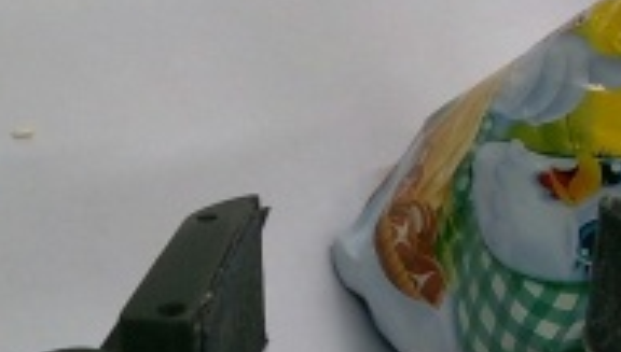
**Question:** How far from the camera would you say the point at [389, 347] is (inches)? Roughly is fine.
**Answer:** Somewhere near 8 inches.

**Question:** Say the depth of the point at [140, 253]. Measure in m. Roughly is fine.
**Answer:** Estimated at 0.18 metres.

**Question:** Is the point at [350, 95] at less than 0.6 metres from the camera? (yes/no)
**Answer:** yes

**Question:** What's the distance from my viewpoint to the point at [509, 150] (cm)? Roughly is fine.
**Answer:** I'd say 16 centimetres.

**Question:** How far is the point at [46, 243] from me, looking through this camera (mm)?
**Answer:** Maybe 177 millimetres.

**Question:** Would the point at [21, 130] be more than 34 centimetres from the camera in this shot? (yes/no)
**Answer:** no

